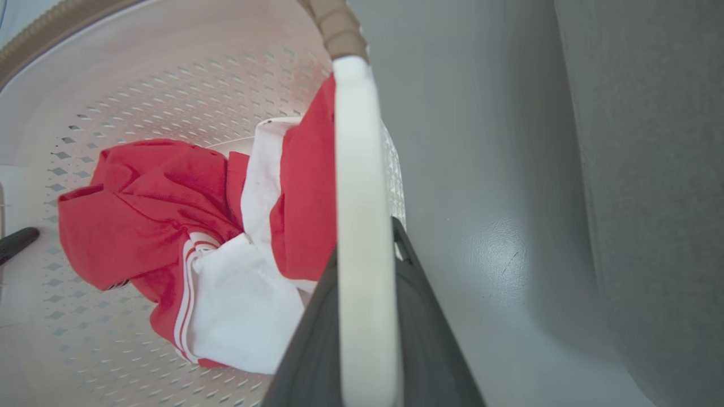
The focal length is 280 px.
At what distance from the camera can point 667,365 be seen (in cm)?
14.2

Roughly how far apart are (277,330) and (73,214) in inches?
6.11

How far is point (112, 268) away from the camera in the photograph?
17.1 cm

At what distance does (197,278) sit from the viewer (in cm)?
16.3

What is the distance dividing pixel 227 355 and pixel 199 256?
0.063 meters

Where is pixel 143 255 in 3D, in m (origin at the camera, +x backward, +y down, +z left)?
(-0.171, 0.033, 0.138)

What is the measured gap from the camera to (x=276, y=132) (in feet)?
0.584

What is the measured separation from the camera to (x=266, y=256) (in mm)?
164

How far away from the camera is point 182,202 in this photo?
0.594ft

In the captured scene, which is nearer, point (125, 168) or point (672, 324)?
point (672, 324)

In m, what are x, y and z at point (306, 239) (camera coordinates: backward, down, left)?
(-0.127, 0.017, 0.026)

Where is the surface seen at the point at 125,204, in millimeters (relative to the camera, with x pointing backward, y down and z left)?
(-173, 1, 152)

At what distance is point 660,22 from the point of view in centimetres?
13.4

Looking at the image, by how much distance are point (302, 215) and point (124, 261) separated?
135 millimetres

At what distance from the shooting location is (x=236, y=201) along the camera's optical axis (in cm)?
19.1

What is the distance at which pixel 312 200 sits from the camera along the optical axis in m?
0.125

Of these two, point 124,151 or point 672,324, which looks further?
point 124,151

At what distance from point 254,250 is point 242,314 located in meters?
0.039

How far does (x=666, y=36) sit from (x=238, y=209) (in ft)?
0.868
